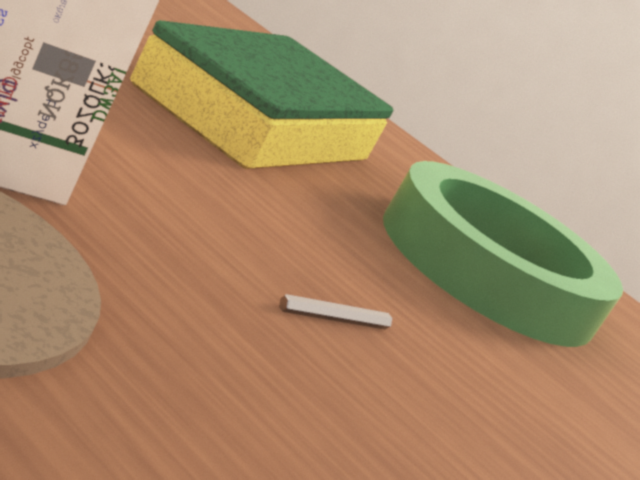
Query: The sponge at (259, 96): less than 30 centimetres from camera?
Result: No
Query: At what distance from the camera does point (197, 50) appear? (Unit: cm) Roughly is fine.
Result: Roughly 45 centimetres.
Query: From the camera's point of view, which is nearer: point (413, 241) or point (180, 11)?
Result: Point (413, 241).
